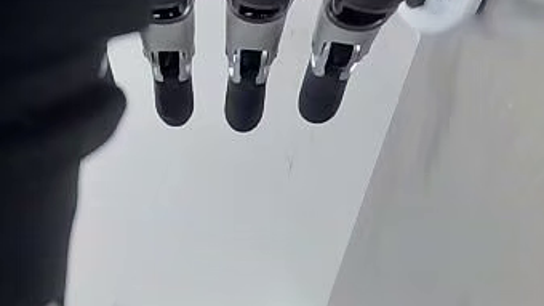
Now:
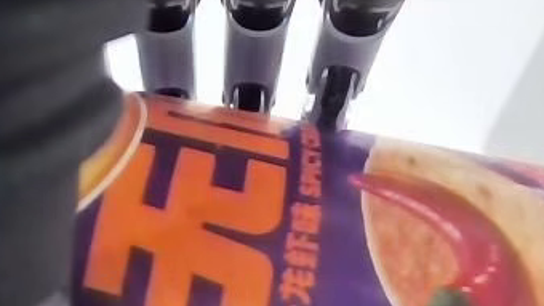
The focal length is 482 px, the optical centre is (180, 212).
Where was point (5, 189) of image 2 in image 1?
on the gripper
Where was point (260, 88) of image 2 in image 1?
on the gripper
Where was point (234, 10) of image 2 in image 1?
on the gripper
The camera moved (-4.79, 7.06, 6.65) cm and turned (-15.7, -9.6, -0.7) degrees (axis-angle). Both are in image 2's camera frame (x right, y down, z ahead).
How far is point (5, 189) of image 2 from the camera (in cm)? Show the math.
In image 1: it moves with the camera, so can't triangulate
Depth by eye ≈ 5.3 cm
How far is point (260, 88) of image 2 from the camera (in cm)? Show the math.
In image 1: it moves with the camera, so can't triangulate
Depth by eye ≈ 13.8 cm
